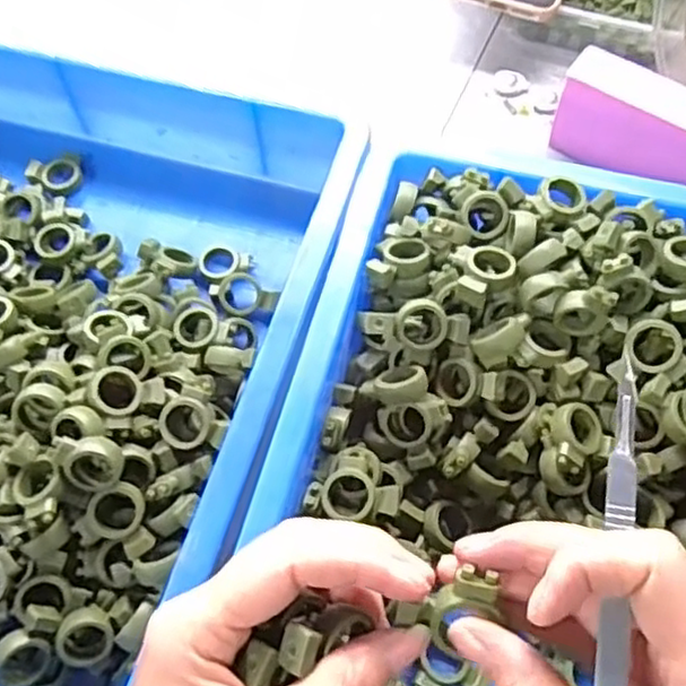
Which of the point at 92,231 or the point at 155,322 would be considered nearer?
the point at 155,322

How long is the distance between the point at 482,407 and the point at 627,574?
17.9 centimetres

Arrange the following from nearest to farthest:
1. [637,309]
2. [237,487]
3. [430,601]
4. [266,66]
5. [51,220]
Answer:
[430,601], [237,487], [637,309], [51,220], [266,66]

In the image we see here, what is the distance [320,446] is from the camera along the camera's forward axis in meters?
0.382

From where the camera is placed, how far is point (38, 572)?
365mm

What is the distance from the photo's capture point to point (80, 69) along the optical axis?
47.5 centimetres

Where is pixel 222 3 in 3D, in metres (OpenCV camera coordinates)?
(-0.102, -0.286, 0.618)

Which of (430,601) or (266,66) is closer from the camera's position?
(430,601)

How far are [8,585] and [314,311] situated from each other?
20.1cm

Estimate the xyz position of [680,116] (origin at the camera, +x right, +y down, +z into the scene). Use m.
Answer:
(0.207, -0.139, 0.452)

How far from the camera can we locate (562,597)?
0.226 metres

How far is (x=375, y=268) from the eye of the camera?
396 millimetres

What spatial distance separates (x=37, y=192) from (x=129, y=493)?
24.3 centimetres

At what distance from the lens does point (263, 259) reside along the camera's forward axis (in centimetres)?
48.8

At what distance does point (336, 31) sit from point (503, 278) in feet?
1.161

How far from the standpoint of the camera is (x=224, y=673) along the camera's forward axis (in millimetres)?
245

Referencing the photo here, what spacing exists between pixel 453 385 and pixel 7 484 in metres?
0.235

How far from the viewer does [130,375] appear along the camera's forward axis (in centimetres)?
38.8

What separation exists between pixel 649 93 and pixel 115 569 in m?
0.414

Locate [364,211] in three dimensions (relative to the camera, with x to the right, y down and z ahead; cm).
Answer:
(1.2, -7.4, 41.4)

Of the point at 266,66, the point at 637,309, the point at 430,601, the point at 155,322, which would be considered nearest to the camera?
the point at 430,601

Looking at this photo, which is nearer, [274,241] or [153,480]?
[153,480]

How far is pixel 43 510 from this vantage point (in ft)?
1.145
